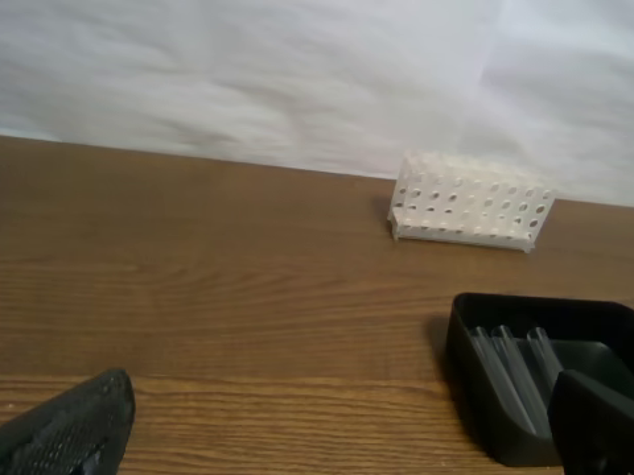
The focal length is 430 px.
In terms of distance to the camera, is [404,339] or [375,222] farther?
[375,222]

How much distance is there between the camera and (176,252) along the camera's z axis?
0.419 meters

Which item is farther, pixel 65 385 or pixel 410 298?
pixel 410 298

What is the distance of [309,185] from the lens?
0.591 m

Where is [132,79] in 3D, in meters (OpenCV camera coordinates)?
(-0.238, -0.205, 0.565)

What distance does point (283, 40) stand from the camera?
1.791ft

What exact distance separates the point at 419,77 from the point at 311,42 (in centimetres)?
15.3

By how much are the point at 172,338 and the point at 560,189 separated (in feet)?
2.107

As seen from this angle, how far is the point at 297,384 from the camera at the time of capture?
1.003 feet

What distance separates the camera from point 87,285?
365 millimetres

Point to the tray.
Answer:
(600, 359)

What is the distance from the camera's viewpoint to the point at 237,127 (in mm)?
603

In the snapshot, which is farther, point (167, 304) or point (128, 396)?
point (167, 304)

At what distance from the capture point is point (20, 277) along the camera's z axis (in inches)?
14.24

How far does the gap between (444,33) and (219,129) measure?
0.328 metres

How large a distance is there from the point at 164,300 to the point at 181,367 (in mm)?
74

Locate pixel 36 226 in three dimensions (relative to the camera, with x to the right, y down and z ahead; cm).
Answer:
(-27.1, -1.1, 42.6)

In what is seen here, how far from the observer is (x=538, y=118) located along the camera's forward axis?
0.615 meters
